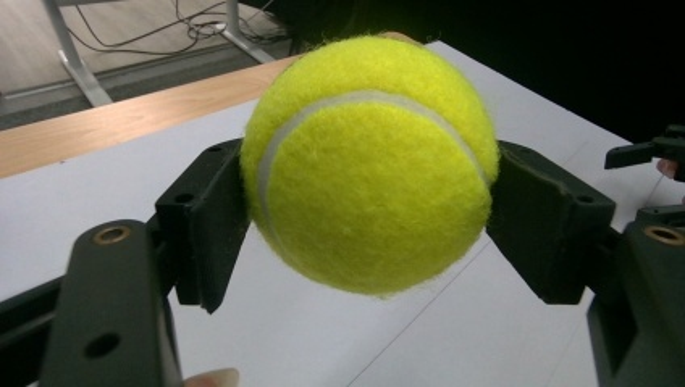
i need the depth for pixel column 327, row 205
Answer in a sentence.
Pixel column 327, row 205 has a depth from the camera of 7.9 centimetres.
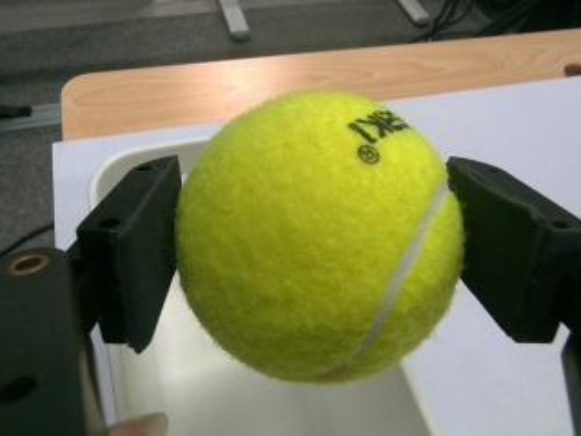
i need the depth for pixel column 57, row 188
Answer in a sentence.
Pixel column 57, row 188 has a depth from the camera of 26.6 centimetres.
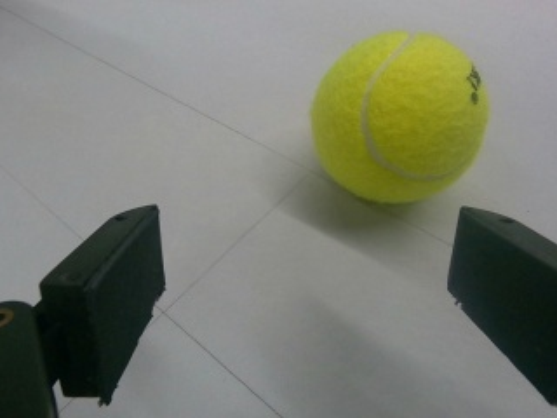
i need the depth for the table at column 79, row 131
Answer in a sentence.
The table at column 79, row 131 has a depth from the camera of 20.1 centimetres.
